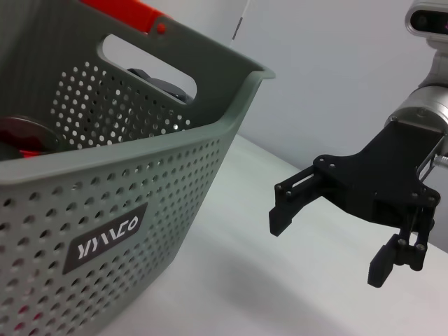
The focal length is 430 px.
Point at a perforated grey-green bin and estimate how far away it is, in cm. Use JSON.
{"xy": [96, 218], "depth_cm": 19.8}
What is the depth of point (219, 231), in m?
0.484
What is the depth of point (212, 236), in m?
0.468
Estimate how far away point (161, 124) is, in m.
0.408
